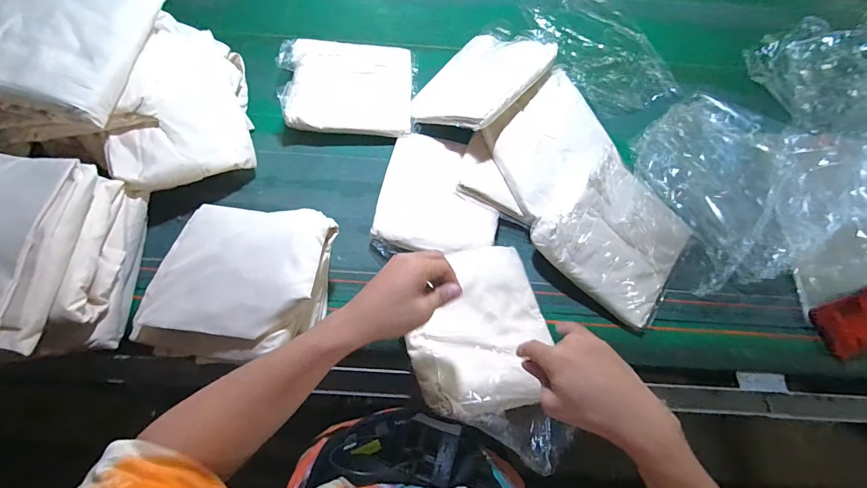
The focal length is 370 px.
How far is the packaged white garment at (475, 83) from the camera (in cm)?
67.0
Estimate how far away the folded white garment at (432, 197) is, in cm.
62.9
